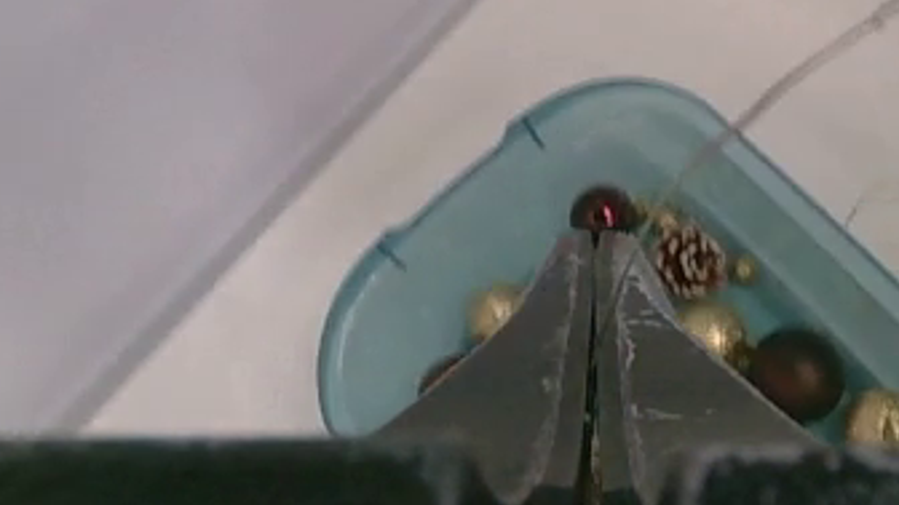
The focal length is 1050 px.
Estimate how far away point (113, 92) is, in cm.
56.5
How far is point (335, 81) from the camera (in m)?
0.681
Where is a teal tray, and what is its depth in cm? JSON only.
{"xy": [627, 134], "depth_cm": 56.6}
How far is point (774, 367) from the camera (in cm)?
50.8
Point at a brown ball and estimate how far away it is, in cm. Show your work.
Position in the image: (793, 367)
Edges: (767, 337), (837, 407)
Size in the image = √((837 - 767)² + (407 - 337)²) = 99 px
Physical size ≈ 4.6 cm
Distance = focal length · physical size / size in the image = 1050 · 4.6 / 99 = 48.8 cm
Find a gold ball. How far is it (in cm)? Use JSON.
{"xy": [881, 415], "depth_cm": 49.2}
